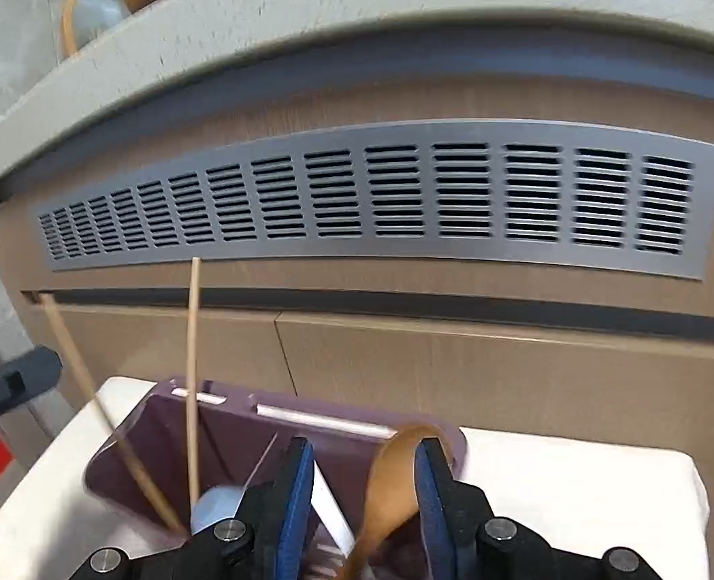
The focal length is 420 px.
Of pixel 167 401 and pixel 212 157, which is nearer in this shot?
pixel 167 401

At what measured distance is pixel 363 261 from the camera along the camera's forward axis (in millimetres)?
262

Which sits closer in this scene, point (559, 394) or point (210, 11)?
point (210, 11)

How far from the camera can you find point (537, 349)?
0.25m

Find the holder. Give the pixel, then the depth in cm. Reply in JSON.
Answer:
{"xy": [148, 446], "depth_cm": 22.0}

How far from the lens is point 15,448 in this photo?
0.47 m

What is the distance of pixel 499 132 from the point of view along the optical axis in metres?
0.20

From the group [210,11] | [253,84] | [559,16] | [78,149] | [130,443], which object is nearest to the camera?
[559,16]

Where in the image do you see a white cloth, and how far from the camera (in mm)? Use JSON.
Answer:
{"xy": [570, 480], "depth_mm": 240}

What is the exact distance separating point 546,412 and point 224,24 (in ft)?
1.05

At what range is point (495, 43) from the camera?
175mm

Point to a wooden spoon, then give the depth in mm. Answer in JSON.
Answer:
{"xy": [390, 493], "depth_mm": 158}

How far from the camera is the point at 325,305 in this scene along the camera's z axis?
0.981 feet

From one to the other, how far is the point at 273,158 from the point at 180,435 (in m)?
0.18

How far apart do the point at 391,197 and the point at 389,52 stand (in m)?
0.08

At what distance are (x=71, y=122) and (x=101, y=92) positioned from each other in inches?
1.86

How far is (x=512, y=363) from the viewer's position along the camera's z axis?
259mm

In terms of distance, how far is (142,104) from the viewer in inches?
10.08

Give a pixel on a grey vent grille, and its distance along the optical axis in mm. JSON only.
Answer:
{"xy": [380, 201], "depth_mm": 239}

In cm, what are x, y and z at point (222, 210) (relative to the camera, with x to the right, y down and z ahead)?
(-9.3, -5.7, 27.8)

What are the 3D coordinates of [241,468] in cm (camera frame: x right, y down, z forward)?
(-7.1, 10.6, 23.0)
